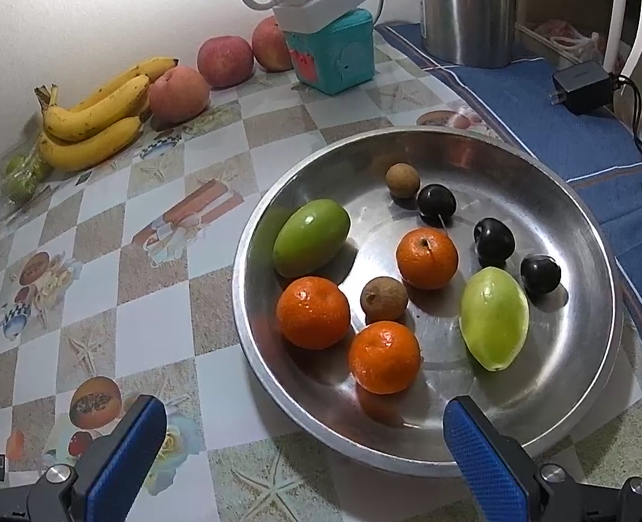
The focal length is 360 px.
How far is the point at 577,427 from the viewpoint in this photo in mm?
146

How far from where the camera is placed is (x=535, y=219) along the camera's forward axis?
221mm

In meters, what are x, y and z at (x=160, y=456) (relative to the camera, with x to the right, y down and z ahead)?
(-0.095, 0.114, 0.173)

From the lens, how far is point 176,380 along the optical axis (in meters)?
0.201

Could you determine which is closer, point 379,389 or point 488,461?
point 488,461

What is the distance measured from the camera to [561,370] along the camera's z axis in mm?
159

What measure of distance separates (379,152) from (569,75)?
0.880 ft

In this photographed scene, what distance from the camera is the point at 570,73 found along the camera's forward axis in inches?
11.23

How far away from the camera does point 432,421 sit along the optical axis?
0.543ft

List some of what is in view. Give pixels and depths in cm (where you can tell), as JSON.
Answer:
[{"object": "steel bowl", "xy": [564, 226], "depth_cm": 20.1}, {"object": "teal box", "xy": [334, 45], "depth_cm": 30.8}, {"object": "charger", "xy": [582, 84]}]

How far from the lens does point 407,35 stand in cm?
44.3

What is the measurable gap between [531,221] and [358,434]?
0.613 feet

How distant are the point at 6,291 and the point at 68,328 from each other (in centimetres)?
15.4

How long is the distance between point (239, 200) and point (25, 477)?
0.290 m

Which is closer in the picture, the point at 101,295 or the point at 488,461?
the point at 488,461

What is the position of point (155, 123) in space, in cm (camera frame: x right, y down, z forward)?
(-21.0, -18.5, 40.5)

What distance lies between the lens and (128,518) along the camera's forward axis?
0.492 feet

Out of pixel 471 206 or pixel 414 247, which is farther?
pixel 471 206
